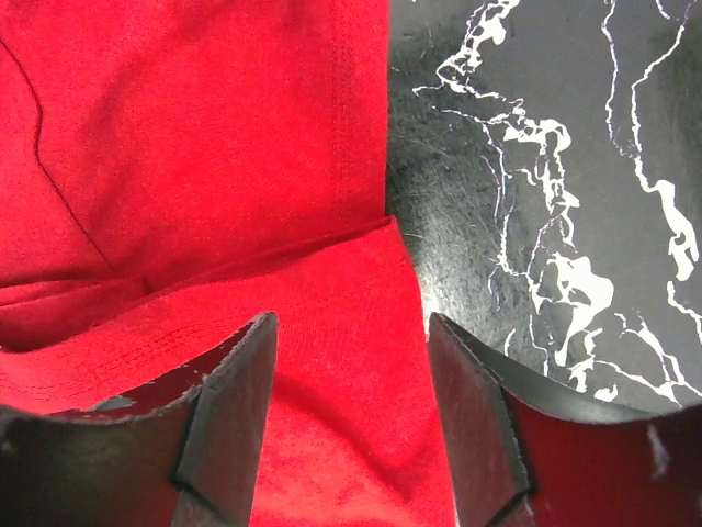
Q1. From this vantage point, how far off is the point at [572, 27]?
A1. 19.1 centimeters

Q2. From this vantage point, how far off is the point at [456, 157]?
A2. 20.0 centimeters

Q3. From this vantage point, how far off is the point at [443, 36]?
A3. 19.0 centimeters

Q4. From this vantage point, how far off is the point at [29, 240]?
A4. 18.4 centimeters

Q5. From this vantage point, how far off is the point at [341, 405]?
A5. 20.1 centimeters

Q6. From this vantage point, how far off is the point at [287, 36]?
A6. 18.0 centimeters

